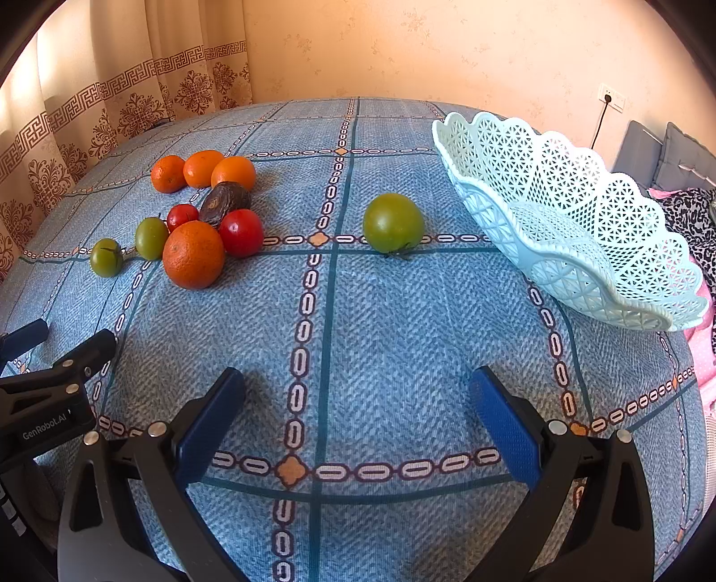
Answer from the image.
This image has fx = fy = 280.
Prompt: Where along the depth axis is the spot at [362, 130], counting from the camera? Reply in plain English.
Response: Estimated at 10.6 inches.

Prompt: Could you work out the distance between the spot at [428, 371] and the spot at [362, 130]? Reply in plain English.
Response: It's about 10.6 inches.

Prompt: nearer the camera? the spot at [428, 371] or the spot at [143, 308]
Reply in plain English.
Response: The nearer one is the spot at [428, 371].

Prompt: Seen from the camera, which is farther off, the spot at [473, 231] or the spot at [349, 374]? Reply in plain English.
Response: My answer is the spot at [473, 231].

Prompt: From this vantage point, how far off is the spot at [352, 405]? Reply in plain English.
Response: Around 4.1 inches.

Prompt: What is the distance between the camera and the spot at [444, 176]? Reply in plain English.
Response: 8.0 inches from the camera.

